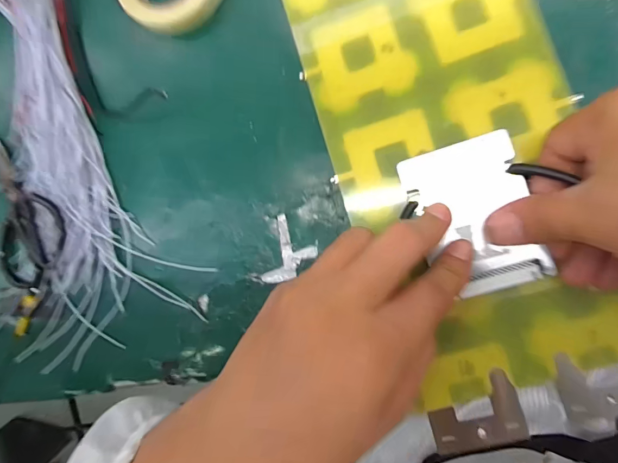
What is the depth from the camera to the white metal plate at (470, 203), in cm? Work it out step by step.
Edges: (446, 146), (496, 292)
Real size across the line of sight ~ 8.3 cm
Apparent size = sqrt((496 - 446)**2 + (292 - 146)**2) = 154 px
Focal length ~ 380 px
Distance = focal length * real size / apparent size = 380 * 8.3 / 154 = 20.5 cm
